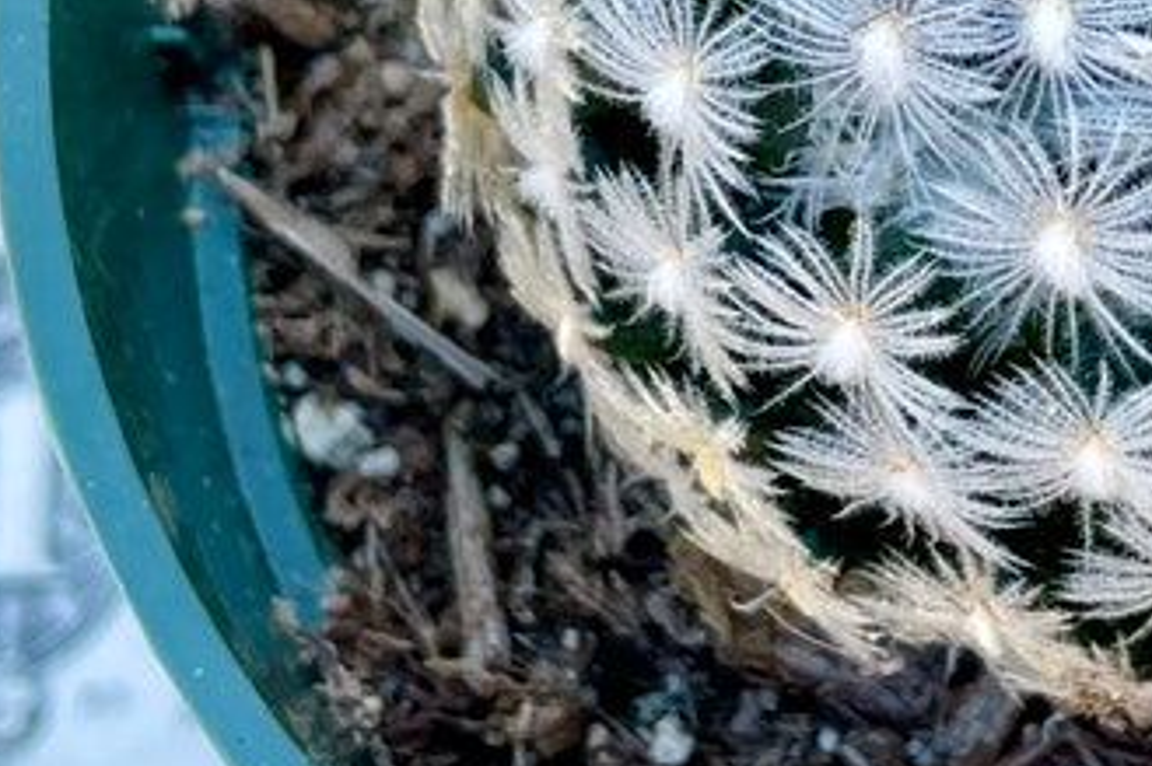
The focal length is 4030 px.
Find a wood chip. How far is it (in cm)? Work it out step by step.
Position in the image: (351, 278)
Edge pixels: (211, 166), (491, 386)
Size in pixels = sqrt((491 - 211)^2 + (386 - 166)^2) = 356 px
Physical size ≈ 1.7 cm
Depth = focal length * physical size / size in pixels = 4030 * 1.7 / 356 = 19.2 cm
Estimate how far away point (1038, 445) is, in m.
0.160
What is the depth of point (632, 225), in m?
0.164
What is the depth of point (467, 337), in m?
0.198
